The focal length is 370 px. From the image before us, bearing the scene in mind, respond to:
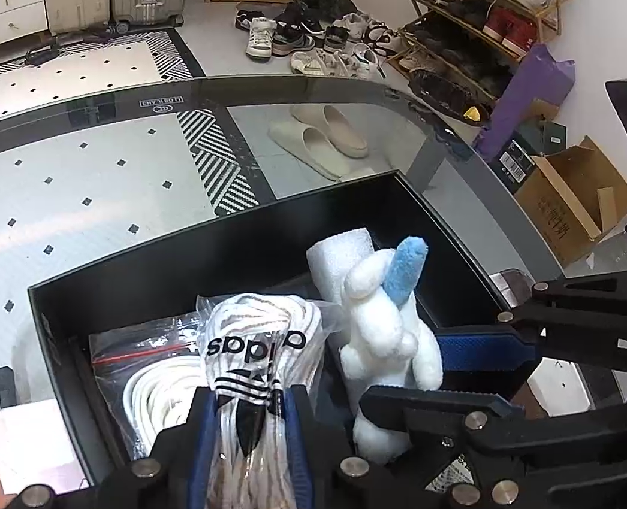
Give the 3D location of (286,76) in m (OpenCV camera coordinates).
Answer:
(-0.024, -0.204, 0.387)

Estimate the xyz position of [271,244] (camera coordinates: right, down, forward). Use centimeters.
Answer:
(-1.9, -0.5, 16.5)

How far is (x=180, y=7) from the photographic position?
137.6cm

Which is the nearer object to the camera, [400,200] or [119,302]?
[119,302]

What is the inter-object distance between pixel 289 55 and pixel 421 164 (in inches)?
48.81

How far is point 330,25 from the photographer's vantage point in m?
1.774

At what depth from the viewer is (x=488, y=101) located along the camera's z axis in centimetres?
133.6

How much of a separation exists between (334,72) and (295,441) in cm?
135.3

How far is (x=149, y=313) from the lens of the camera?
150 millimetres

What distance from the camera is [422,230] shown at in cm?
18.1

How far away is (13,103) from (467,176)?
136.0cm

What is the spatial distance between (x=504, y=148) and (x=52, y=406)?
150.3 centimetres

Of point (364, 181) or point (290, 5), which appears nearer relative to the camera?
point (364, 181)

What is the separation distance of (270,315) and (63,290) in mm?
79

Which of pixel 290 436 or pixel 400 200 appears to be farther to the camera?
pixel 400 200

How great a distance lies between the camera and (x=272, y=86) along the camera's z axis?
1.251 ft

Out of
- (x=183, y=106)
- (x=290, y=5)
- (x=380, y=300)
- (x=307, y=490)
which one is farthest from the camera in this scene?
(x=290, y=5)

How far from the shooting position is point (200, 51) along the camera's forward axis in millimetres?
1303

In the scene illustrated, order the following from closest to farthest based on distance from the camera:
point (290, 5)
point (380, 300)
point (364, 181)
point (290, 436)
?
point (290, 436), point (380, 300), point (364, 181), point (290, 5)

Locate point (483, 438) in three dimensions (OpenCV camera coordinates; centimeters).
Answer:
(5.1, 4.9, 8.8)

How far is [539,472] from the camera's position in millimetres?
71

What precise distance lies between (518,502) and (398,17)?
91.23 inches

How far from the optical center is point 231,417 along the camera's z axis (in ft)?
0.357
